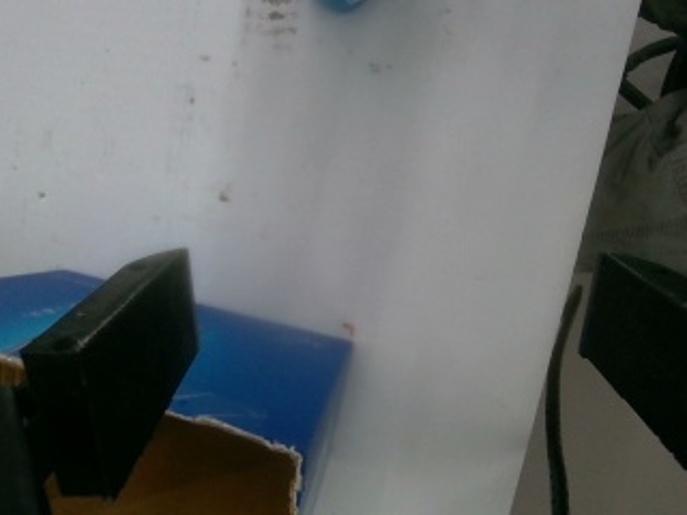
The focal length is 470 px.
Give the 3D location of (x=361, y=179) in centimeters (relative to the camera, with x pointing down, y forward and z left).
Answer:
(-5.5, 32.5, -1.3)

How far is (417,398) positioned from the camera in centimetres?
33.3

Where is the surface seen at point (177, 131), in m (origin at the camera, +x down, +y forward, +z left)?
(-0.093, 0.344, 0.123)

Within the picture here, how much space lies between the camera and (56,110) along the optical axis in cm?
35.7

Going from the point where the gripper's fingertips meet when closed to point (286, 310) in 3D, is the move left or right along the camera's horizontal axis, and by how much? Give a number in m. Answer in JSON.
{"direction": "left", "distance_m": 0.051}

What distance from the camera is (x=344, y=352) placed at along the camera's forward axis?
1.001 feet

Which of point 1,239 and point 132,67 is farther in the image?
point 1,239

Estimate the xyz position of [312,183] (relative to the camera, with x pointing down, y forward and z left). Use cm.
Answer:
(-5.3, 33.1, 2.2)

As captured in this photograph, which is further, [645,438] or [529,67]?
[645,438]

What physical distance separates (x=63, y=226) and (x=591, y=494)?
3.348 feet

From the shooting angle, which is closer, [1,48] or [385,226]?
[385,226]

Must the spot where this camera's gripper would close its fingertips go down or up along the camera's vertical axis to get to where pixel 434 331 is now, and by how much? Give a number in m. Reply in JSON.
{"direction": "down", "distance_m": 0.044}

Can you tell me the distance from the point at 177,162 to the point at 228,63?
8.1 centimetres

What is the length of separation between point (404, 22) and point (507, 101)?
8.7 centimetres

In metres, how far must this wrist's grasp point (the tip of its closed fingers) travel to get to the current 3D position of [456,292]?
0.220

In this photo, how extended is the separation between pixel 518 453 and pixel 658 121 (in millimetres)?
318

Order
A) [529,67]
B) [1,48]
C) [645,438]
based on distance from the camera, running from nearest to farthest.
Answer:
[529,67] → [1,48] → [645,438]

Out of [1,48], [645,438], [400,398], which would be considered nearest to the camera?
[400,398]

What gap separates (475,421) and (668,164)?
0.265m

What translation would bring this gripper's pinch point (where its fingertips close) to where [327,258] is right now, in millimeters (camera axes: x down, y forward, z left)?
(-7, 220, 21)

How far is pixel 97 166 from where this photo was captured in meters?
0.356

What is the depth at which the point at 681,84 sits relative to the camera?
466 mm

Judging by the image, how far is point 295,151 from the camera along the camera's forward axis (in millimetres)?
331

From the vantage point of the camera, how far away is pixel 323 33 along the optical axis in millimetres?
320

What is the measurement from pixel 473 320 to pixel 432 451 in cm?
10.1

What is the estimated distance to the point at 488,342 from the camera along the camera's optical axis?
0.322 meters

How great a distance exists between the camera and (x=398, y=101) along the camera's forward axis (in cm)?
31.7
